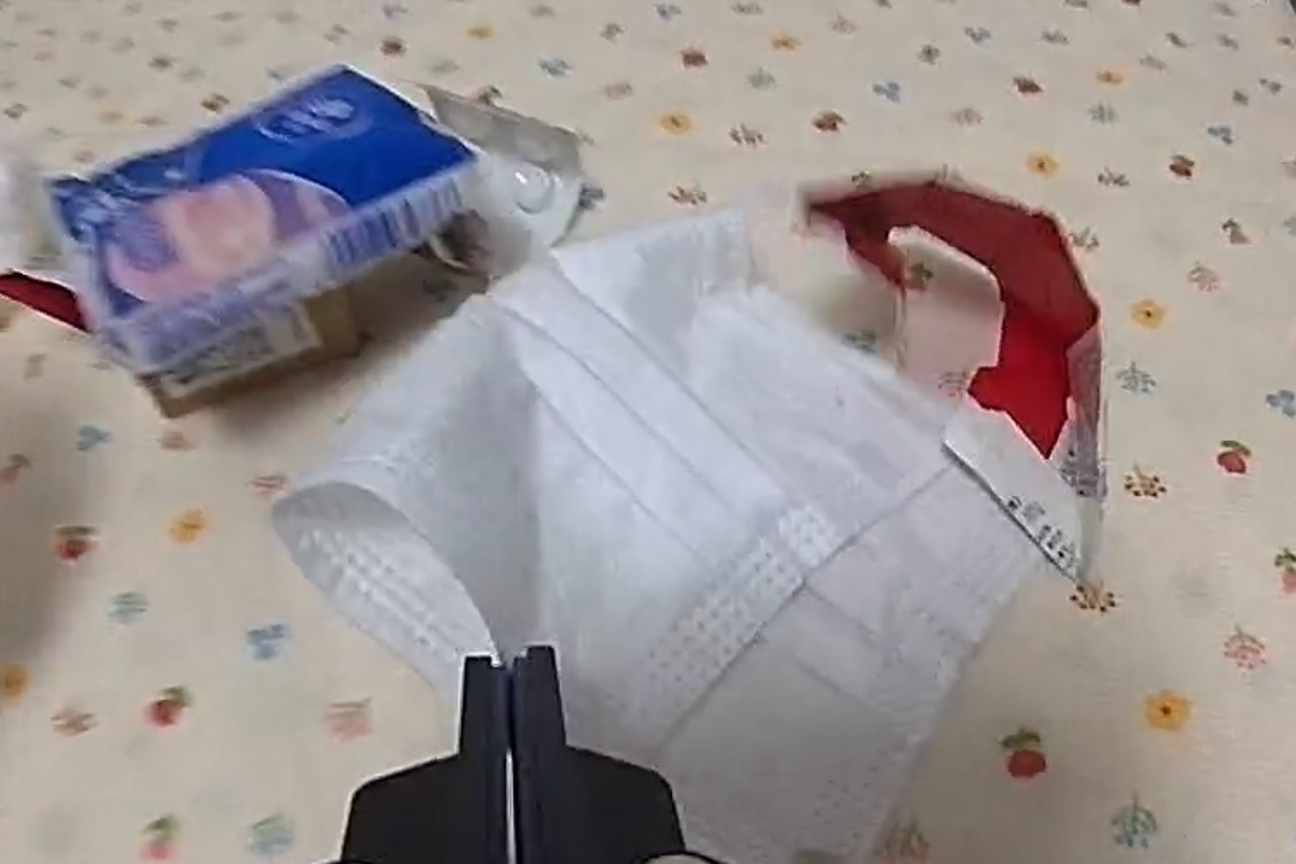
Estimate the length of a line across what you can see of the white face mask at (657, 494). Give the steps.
Physical size ≈ 10.6 cm
Opposite edges: (417, 345), (960, 681)
Apparent size = √((960 - 417)² + (681 - 345)²) = 639 px
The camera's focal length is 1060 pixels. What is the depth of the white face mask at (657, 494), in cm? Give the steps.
Depth = focal length · physical size / apparent size = 1060 · 10.6 / 639 = 17.6 cm
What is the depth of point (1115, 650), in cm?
14.7
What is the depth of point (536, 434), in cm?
17.7
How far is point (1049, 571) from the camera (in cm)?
15.9
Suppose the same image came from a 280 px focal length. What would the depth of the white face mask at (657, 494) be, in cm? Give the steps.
Depth = focal length · physical size / apparent size = 280 · 10.6 / 639 = 4.6 cm
